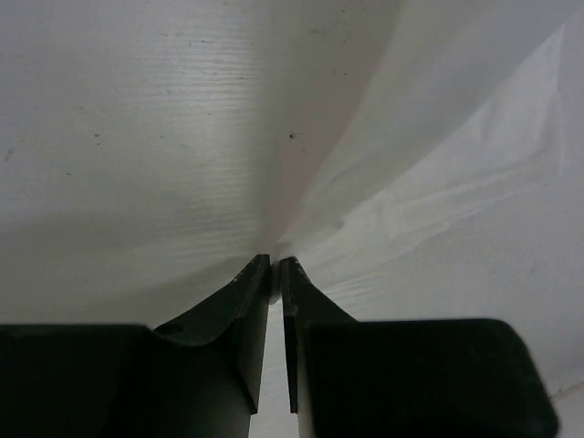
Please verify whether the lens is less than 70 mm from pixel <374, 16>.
no
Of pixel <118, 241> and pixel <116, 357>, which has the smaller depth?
pixel <116, 357>
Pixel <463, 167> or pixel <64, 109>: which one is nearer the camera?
pixel <64, 109>
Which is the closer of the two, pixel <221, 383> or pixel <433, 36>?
pixel <221, 383>
